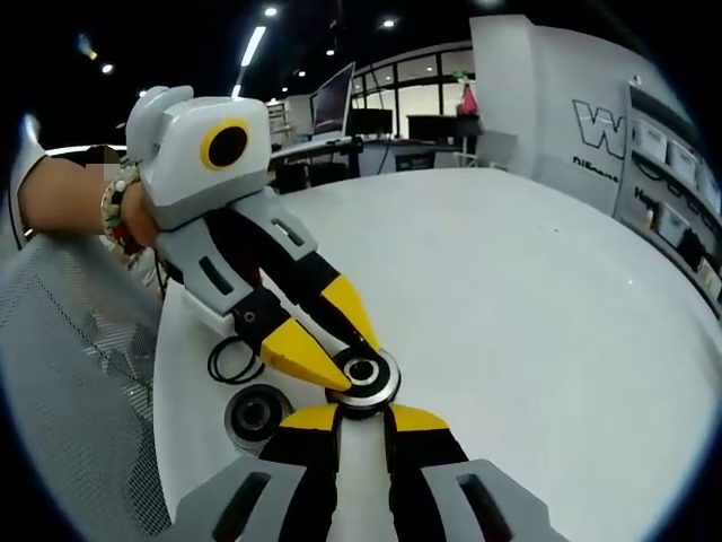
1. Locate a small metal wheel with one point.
(368,381)
